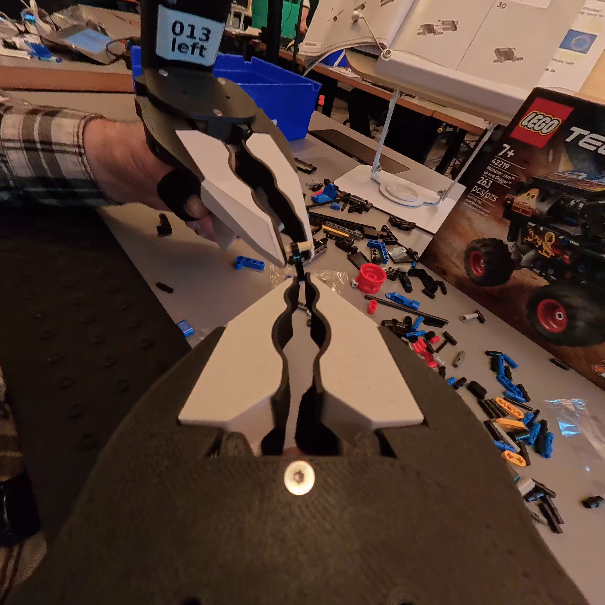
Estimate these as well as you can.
depth to the point at (151, 227) (inches) ... 12
viewer distance to the point at (561, 352) (inches) ... 11
camera-to-point at (51, 112) distance (inches) ... 8
distance from the point at (561, 352) to the point at (28, 591) (inches) ... 16
